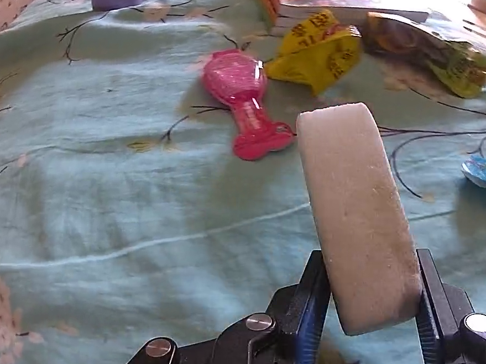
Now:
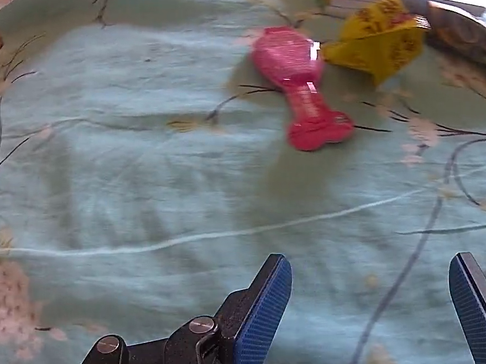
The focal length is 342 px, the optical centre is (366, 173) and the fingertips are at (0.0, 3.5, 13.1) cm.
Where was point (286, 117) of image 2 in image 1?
[232, 132]
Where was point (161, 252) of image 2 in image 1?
[122, 258]
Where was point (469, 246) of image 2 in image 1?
[411, 236]
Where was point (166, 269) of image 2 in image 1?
[127, 272]
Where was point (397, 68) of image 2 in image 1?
[336, 77]
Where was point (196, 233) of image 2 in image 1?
[152, 239]
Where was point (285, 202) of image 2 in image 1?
[230, 207]
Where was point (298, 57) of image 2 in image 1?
[243, 76]
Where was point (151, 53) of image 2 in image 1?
[113, 84]
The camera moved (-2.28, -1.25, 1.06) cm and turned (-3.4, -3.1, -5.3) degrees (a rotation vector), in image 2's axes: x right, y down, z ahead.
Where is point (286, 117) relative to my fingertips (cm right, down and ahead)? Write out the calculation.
Match in image 1: (232, 132)
Lens distortion: too large to triangulate
Depth by eye ≈ 19.0 cm
Right of the camera ≈ -4.6 cm
Down from the camera ≈ -3.2 cm
From the fingertips = (right, down, depth) - fingertips = (-4.6, -3.2, 19.0) - (0.0, 3.5, 13.1) = (-4.6, -6.7, 5.9) cm
Is that point where the fingertips would close? no
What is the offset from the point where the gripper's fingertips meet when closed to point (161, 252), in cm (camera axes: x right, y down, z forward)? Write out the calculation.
Match in image 1: (122, 258)
Lens distortion: too large to triangulate
Depth by eye ≈ 12.7 cm
Right of the camera ≈ -9.0 cm
Down from the camera ≈ 3.5 cm
From the fingertips = (right, down, depth) - fingertips = (-9.0, 3.5, 12.7) - (0.0, 3.5, 13.1) = (-9.0, 0.0, -0.4) cm
Is that point where the fingertips would close? no
